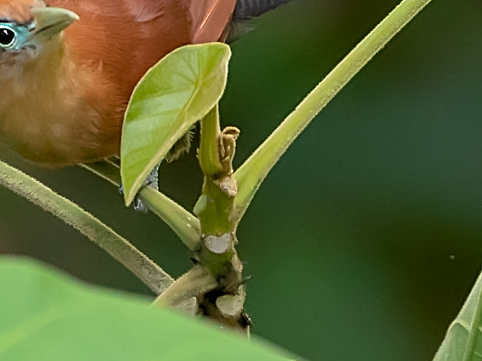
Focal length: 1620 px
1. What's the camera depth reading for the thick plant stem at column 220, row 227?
That's 531 mm.
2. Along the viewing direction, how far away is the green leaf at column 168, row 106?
About 486 mm.
